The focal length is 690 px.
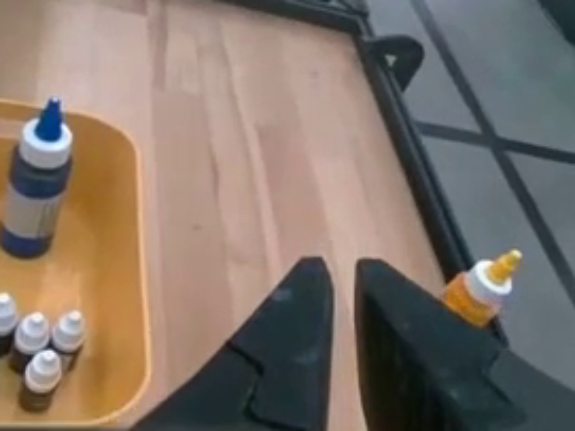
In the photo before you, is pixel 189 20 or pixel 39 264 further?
pixel 189 20

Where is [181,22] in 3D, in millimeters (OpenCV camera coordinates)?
(-107, -194, 684)

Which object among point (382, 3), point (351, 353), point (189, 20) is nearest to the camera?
point (351, 353)

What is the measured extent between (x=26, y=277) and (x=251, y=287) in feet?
0.50

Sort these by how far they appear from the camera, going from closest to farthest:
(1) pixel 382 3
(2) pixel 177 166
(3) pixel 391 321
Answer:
(3) pixel 391 321, (2) pixel 177 166, (1) pixel 382 3

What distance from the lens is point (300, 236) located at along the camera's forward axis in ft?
1.80

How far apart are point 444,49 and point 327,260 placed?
2.45 meters

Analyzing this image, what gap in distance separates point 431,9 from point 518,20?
58.7 centimetres

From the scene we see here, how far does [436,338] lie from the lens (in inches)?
3.06

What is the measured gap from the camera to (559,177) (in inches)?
96.48

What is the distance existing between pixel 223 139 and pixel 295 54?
18.3 centimetres

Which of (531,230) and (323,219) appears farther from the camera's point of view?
(531,230)

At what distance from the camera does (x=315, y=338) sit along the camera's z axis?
79 mm

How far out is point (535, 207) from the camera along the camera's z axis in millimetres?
2265

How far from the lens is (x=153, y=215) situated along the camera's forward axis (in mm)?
504

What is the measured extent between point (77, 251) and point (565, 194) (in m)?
2.23

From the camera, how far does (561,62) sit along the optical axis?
319.2 cm

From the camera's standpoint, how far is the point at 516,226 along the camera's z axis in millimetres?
2146

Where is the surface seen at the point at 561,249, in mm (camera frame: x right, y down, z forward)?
(842, 102, 2156)

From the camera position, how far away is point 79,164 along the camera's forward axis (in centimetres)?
44.1

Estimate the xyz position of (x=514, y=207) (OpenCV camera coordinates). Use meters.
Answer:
(0.720, -0.029, 2.216)

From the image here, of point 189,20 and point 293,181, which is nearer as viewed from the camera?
point 293,181
